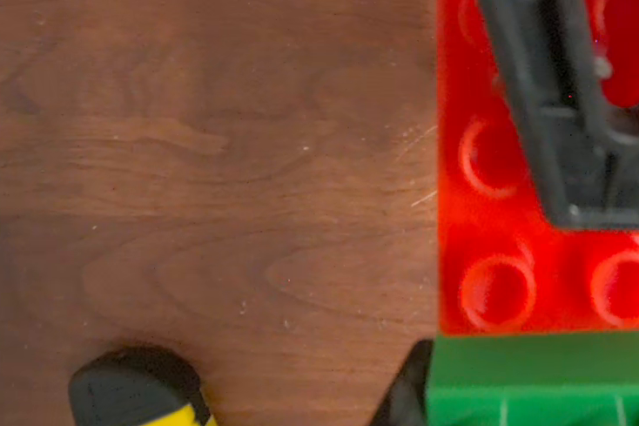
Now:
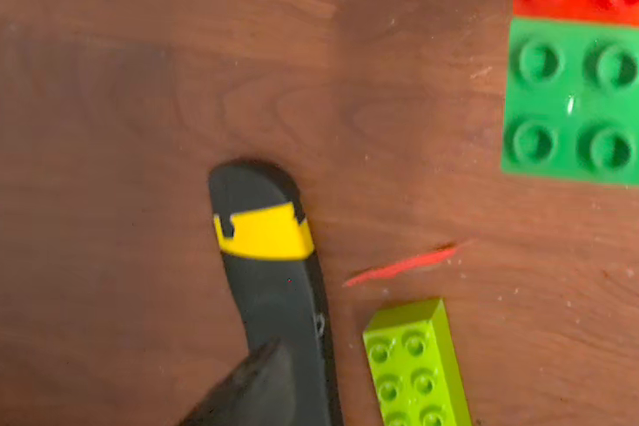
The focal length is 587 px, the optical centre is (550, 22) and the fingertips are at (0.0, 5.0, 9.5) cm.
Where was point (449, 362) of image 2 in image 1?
out of view
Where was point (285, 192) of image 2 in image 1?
[179, 391]
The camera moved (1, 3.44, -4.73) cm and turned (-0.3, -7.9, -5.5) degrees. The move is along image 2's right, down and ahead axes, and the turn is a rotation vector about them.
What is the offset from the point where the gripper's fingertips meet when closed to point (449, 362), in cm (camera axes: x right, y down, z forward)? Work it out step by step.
In image 1: out of view, so can't triangulate
Depth ≈ 26.7 cm
Right of the camera ≈ -4.6 cm
Down from the camera ≈ 14.4 cm
Offset = (right, down, depth) - fingertips = (-4.6, 14.4, 26.7) - (0.0, 5.0, 9.5) = (-4.6, 9.4, 17.2) cm
Would the fingertips close on that exact spot? no
